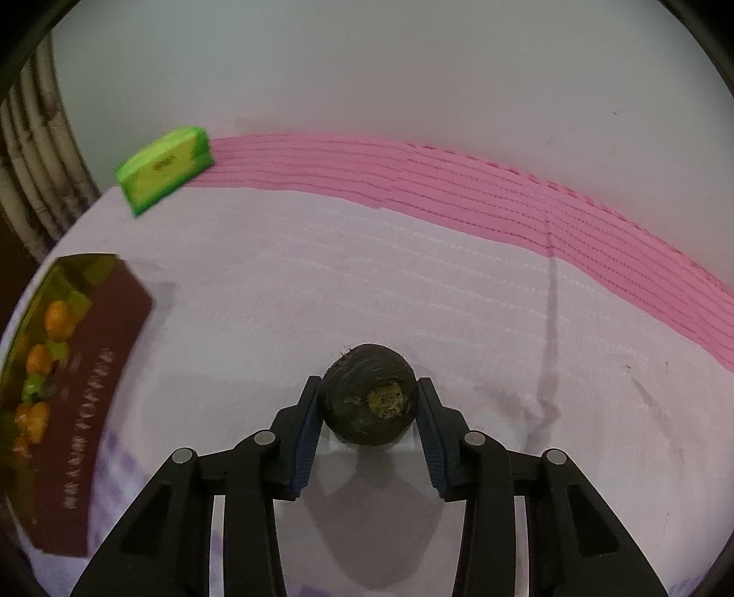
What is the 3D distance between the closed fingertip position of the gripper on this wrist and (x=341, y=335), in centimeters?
4.1

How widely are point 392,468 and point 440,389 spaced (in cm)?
4.7

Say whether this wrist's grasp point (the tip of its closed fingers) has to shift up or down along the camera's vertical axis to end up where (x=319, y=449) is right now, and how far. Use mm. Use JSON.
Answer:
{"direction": "down", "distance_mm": 30}

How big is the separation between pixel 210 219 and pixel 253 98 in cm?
24.0

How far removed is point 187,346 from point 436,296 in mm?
163

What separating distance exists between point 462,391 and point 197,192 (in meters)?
0.337

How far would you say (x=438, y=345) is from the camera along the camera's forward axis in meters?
0.154

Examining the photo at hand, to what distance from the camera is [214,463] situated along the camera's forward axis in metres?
0.069

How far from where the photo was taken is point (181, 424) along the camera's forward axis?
127mm

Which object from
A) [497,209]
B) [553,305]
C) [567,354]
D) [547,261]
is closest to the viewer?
[567,354]

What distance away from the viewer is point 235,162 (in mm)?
303

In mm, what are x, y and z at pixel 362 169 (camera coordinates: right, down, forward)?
(-6, -145, 264)

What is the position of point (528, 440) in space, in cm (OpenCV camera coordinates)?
(8.4, 6.7, 12.0)

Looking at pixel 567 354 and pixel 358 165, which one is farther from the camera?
pixel 358 165

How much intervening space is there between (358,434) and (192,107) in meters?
0.566

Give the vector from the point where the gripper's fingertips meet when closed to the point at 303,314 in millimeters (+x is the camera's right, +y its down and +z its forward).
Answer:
(-40, -35, 38)

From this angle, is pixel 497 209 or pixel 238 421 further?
pixel 497 209

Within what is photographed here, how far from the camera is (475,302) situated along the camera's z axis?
0.169 meters

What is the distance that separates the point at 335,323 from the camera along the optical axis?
0.537 feet

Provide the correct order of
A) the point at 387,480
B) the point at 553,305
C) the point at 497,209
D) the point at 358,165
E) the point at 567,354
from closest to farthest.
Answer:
the point at 387,480 < the point at 567,354 < the point at 553,305 < the point at 497,209 < the point at 358,165

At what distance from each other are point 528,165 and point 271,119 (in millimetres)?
356

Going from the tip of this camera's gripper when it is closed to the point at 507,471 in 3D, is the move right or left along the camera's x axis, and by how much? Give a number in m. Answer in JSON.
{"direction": "right", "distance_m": 0.037}

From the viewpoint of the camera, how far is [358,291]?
0.578 feet

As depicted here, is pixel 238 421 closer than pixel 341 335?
Yes

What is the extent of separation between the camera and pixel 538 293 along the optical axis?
17.2cm

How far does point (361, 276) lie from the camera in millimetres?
183

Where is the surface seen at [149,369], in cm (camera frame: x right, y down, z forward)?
(-14.7, 3.9, 14.6)
